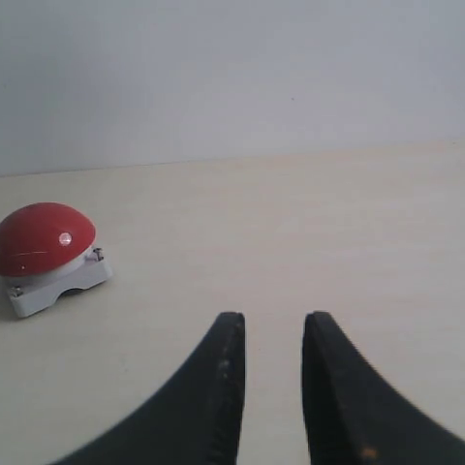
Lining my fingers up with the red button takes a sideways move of 197 millimetres to the left.
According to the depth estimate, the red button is 412 millimetres from the camera.
